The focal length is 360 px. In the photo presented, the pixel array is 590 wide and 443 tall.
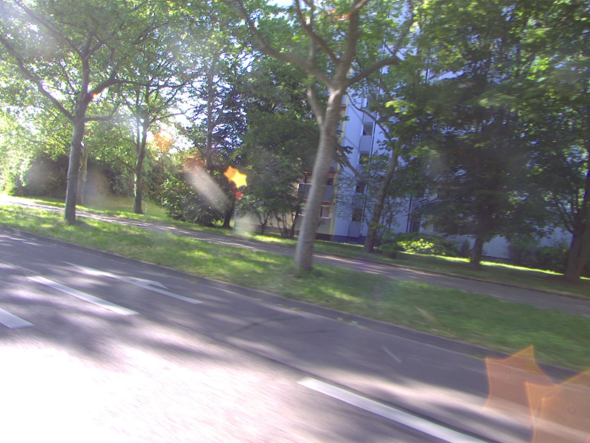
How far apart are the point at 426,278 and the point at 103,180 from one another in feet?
133

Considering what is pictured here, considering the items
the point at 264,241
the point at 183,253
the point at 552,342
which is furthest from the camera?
the point at 264,241

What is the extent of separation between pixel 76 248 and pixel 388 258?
41.2ft

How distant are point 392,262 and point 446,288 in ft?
15.3

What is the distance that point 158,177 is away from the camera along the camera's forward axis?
5094 cm

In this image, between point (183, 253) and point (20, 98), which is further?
point (20, 98)

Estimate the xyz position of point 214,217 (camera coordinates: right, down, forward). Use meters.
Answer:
(-5.41, -0.27, 24.24)

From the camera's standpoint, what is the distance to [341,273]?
10617mm

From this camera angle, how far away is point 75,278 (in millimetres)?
7489

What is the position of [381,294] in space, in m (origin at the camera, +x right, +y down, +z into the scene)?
(2.03, 1.65, 8.57)

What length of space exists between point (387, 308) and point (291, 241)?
12.0 meters

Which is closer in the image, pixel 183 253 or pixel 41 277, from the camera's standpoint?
pixel 41 277

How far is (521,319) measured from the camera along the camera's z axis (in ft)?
25.0

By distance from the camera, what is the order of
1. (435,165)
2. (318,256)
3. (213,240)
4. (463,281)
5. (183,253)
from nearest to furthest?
(183,253) → (463,281) → (435,165) → (318,256) → (213,240)

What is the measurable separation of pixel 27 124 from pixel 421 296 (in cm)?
3604

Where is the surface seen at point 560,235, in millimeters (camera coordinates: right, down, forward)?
(19864, 1020, 27728)

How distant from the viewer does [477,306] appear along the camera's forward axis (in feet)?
27.5

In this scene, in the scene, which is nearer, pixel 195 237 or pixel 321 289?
pixel 321 289

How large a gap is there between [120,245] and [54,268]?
4.30 metres

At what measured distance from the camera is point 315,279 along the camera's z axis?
9284 mm

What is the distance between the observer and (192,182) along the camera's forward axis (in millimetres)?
25185

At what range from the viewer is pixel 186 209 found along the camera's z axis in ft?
85.2

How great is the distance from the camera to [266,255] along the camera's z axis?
12.7m
